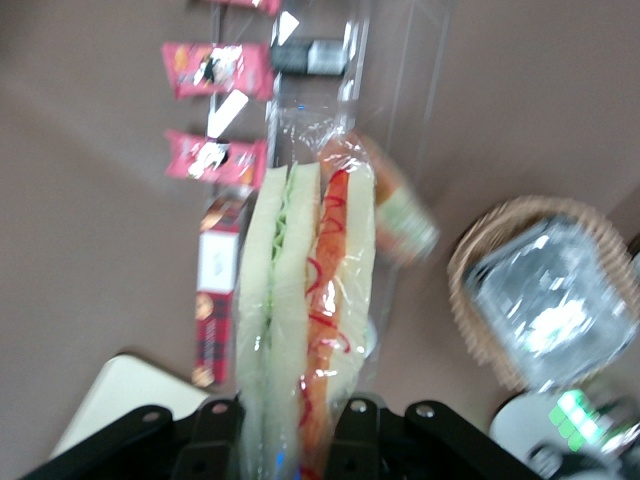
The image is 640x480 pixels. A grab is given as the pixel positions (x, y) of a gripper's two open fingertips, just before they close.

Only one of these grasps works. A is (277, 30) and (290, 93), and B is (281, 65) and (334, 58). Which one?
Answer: A

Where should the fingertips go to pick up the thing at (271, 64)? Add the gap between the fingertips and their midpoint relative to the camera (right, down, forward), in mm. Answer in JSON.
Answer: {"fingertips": [[307, 89], [309, 32]], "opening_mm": 53, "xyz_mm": [-16, -179, 384]}

